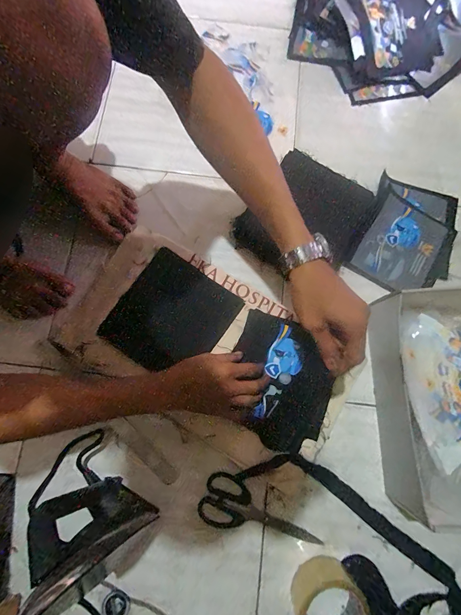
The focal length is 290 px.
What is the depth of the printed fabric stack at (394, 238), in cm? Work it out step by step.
Edges: (430, 190), (388, 291)
True span parallel to the image plane: about 20.3 cm
Apparent span = sqrt((430 - 388)^2 + (291 - 190)^2) = 109 px
Distance = focal length * true span / apparent span = 290 * 20.3 / 109 = 54.0 cm
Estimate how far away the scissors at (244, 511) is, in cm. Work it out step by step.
Edges: (222, 471), (321, 545)
True span parallel to the image plane: about 19.0 cm
Apparent span = sqrt((321 - 222)^2 + (545 - 471)^2) = 124 px
Distance = focal length * true span / apparent span = 290 * 19.0 / 124 = 44.4 cm
